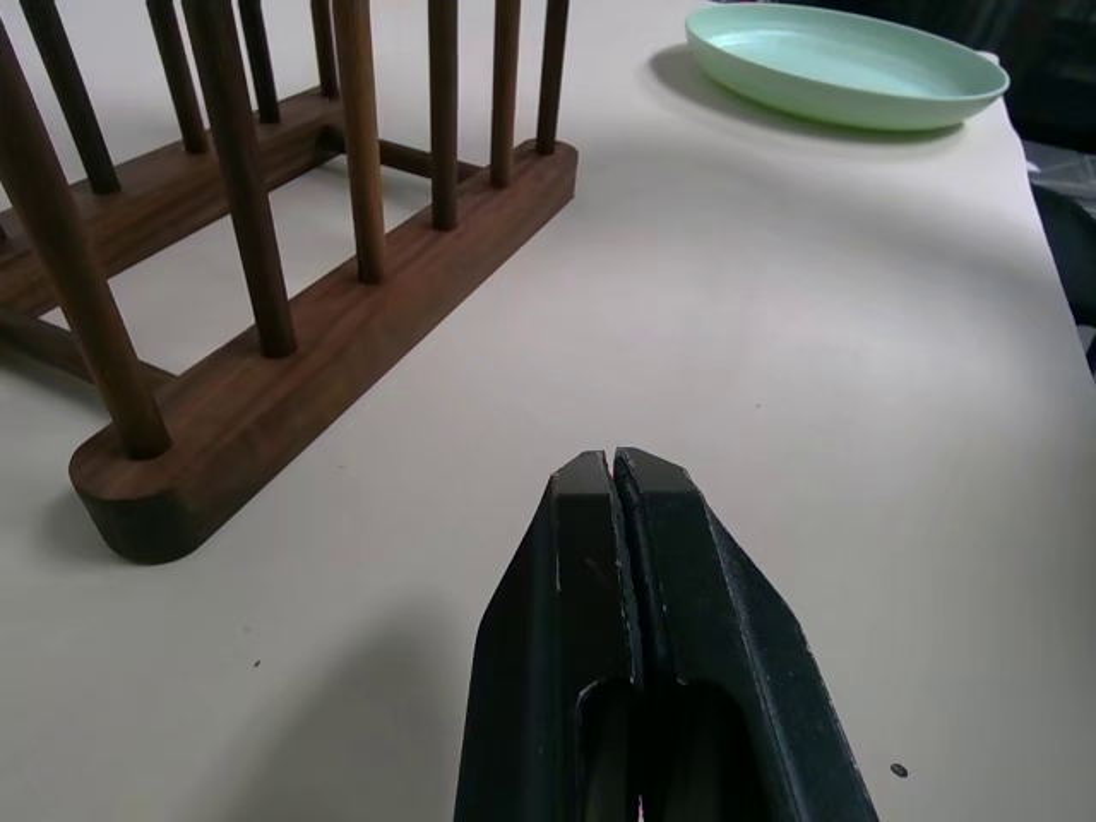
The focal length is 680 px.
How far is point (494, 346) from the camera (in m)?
0.198
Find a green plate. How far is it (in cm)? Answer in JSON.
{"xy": [841, 62], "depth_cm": 45.6}
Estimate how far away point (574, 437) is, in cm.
17.4
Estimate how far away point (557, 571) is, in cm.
6.9
